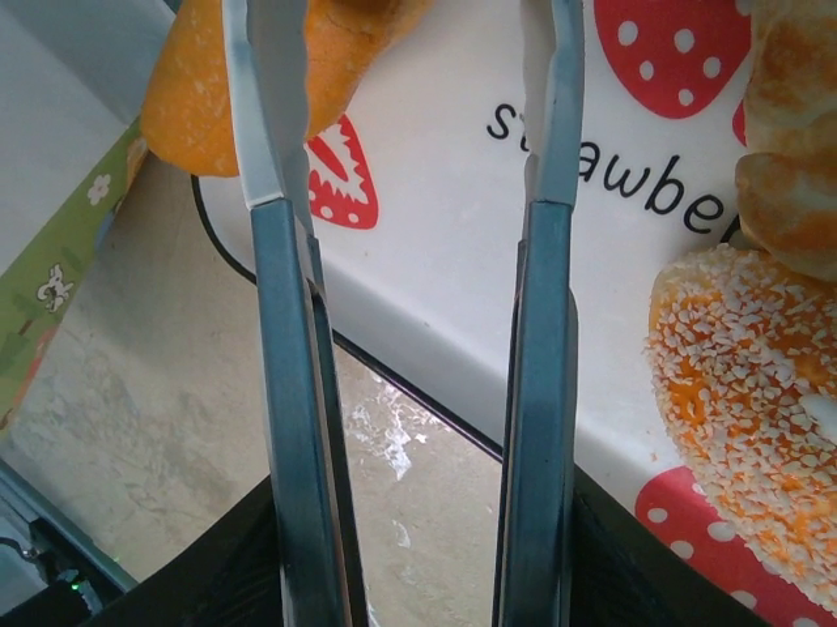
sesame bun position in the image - (746, 392)
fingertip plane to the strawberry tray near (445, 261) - 4 inches.
